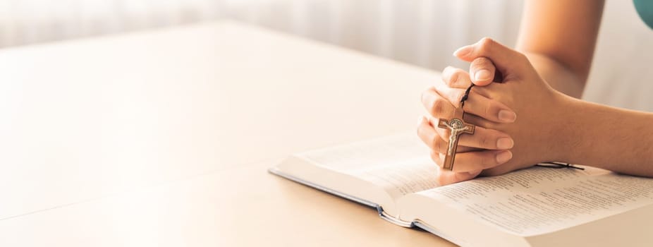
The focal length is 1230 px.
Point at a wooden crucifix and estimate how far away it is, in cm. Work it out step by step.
Pixel: (455, 135)
Opposite edges: (447, 169), (461, 104)
Size in the image = sqrt((461 - 447)**2 + (169 - 104)**2) = 66 px
Physical size ~ 5.0 cm
Distance = focal length * physical size / size in the image = 1230 * 5.0 / 66 = 93.2 cm
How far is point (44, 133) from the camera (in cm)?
112.7
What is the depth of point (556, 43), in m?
1.191
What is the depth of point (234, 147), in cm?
107.1
